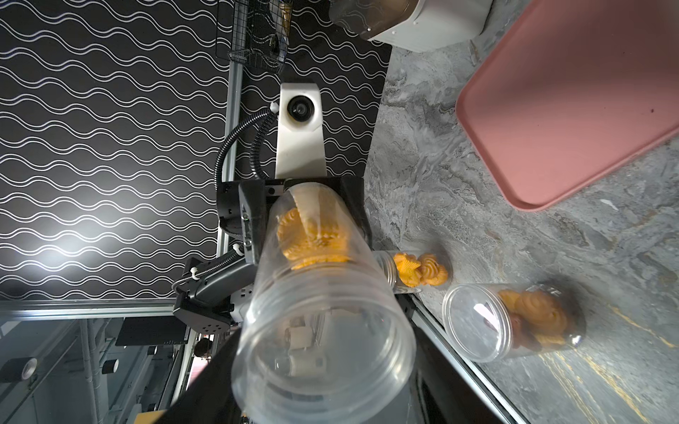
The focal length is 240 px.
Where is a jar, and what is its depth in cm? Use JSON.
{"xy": [500, 321], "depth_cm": 20.4}
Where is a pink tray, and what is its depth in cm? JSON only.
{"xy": [569, 100], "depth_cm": 26.1}
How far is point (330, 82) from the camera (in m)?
0.681
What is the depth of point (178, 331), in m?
0.761
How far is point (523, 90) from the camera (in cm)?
30.6
